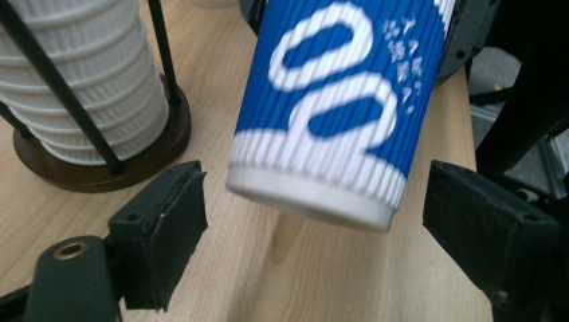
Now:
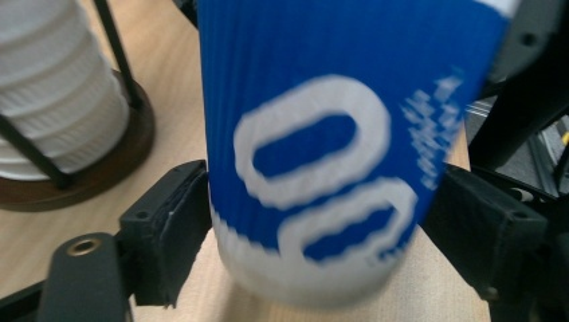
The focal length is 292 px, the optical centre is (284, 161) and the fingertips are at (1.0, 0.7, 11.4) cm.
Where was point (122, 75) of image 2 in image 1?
[166, 77]
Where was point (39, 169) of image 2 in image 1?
[99, 156]
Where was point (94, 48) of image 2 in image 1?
[149, 54]
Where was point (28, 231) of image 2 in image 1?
[87, 209]
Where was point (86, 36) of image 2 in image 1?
[144, 43]
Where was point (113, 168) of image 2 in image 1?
[157, 157]
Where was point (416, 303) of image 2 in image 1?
[424, 283]
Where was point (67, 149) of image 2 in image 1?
[123, 139]
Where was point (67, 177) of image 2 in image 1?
[120, 164]
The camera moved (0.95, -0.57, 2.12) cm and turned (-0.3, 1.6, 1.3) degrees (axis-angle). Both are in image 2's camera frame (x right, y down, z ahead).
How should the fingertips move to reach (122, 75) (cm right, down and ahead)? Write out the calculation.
In image 1: (166, 77)
Lens distortion: small
Corrected for the turn = (166, 77) rotated by (0.3, -1.6, -1.3) degrees = (154, 77)
Parallax in x = 154 - 122 = 32 px
Pixels from centre = 154 - 284 = -130 px
Depth = (focal length * move right - pixels from centre * move ahead) / parallax = (292 * 0.95 - (-130) * 2.12) / 32 = (277.4 - (-275.6)) / 32 = 553 / 32 = 17.3 cm
Right of the camera = (x - centre x) * depth / focal length = (122 - 284) * 17.3 / 292 = -9.6 cm
Down from the camera = (y - centre y) * depth / focal length = (75 - 161) * 17.3 / 292 = -5.1 cm
Offset = (right, down, depth) - fingertips = (-9.6, -5.1, 17.3) - (1.0, 0.7, 11.4) = (-10.6, -5.8, 5.9) cm
Would closing now pinch that exact spot? no
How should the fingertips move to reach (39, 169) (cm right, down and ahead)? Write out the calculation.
In image 1: (99, 156)
Lens distortion: small
Corrected for the turn = (99, 156) rotated by (0.3, -1.6, -1.3) degrees = (87, 159)
Parallax in x = 87 - 39 = 48 px
Pixels from centre = 87 - 284 = -197 px
Depth = (focal length * move right - pixels from centre * move ahead) / parallax = (292 * 0.95 - (-197) * 2.12) / 48 = (277.4 - (-417.64)) / 48 = 695.04 / 48 = 14.5 cm
Right of the camera = (x - centre x) * depth / focal length = (39 - 284) * 14.5 / 292 = -12.2 cm
Down from the camera = (y - centre y) * depth / focal length = (169 - 161) * 14.5 / 292 = 0.4 cm
Offset = (right, down, depth) - fingertips = (-12.2, 0.4, 14.5) - (1.0, 0.7, 11.4) = (-13.2, -0.3, 3.1) cm
Would closing now pinch that exact spot? no
